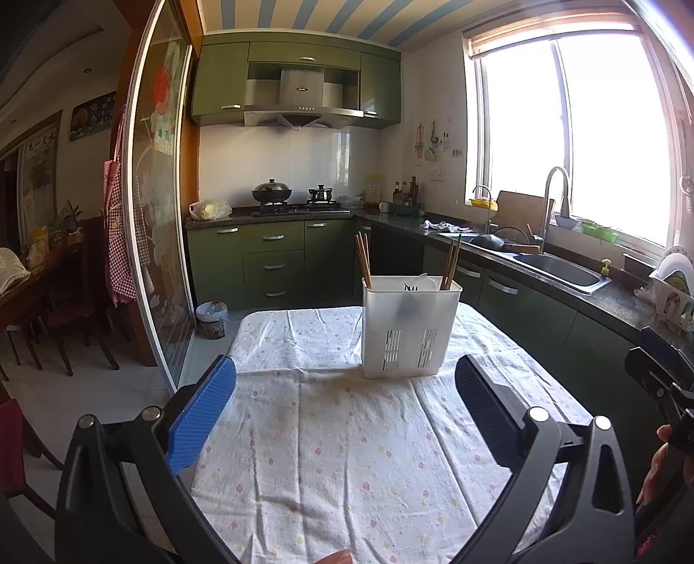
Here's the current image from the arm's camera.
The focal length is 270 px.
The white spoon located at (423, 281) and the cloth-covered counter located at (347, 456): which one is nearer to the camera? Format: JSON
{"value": "cloth-covered counter"}

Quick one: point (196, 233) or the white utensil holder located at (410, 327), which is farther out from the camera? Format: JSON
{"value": "point (196, 233)"}

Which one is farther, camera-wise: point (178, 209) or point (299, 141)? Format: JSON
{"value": "point (299, 141)"}

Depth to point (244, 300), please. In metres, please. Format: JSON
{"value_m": 1.96}

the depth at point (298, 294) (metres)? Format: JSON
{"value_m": 2.10}

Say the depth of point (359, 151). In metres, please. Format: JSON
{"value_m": 2.40}

